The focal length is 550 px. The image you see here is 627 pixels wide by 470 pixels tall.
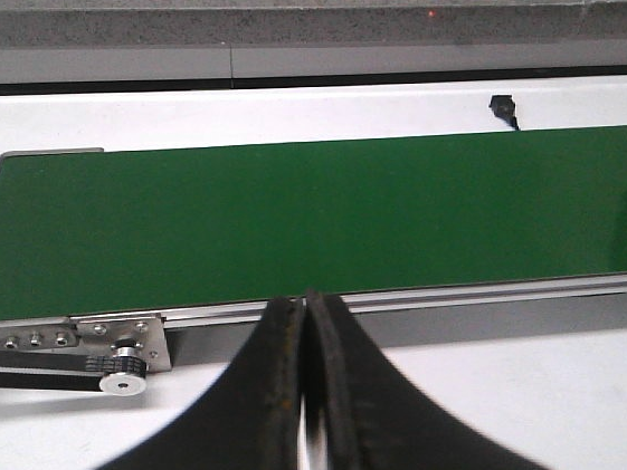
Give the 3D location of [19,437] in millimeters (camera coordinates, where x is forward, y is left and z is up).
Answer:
(349, 184, -126)

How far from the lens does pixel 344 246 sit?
37.2 cm

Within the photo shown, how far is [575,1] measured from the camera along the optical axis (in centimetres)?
56.5

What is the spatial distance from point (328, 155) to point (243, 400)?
36.6 cm

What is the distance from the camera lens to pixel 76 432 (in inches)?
13.87

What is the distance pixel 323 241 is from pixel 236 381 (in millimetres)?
294

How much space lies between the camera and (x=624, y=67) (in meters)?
0.65

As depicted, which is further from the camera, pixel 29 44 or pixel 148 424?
pixel 29 44

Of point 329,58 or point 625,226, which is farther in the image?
point 329,58

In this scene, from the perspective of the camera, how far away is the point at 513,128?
1.891ft

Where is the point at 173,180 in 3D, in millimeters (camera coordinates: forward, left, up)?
(406, 104, 41)

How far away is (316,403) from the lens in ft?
0.33

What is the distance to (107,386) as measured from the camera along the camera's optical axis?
33.8 cm

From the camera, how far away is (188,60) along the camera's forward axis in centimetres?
57.2

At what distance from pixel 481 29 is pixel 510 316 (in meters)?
0.32

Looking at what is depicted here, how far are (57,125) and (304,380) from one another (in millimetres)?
526

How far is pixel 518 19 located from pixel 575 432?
1.337 feet

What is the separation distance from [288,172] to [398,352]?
155 millimetres

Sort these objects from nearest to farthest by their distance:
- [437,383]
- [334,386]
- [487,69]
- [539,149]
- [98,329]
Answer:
[334,386]
[98,329]
[437,383]
[539,149]
[487,69]

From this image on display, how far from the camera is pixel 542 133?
1.504ft

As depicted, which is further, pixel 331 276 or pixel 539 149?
pixel 539 149

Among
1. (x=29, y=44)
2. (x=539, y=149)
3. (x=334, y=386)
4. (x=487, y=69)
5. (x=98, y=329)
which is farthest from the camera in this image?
(x=487, y=69)

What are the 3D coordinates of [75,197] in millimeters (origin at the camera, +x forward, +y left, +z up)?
(390, 170, 27)
